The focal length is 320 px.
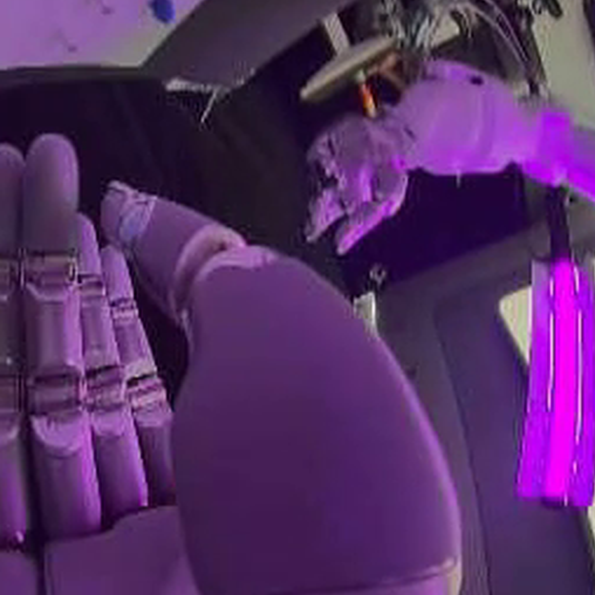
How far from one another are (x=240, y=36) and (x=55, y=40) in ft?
1.126

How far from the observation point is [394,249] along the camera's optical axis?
2.981 metres

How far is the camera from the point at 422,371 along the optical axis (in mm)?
2367

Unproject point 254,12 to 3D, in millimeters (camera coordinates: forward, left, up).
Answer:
(400, 42, 339)

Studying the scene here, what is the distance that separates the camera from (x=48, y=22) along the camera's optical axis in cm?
15.0

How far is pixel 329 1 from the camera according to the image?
51.9cm

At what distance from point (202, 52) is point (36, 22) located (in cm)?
31.3

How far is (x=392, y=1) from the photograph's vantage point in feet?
4.270

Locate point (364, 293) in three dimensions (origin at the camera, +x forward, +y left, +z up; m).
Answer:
(3.127, -0.657, 0.030)

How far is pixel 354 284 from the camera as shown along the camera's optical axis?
3.176 meters

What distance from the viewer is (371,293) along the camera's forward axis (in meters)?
3.103

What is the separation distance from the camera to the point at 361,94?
1861 mm

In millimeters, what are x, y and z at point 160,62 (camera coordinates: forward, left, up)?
(355, 168, 261)

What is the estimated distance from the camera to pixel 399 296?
2969 mm
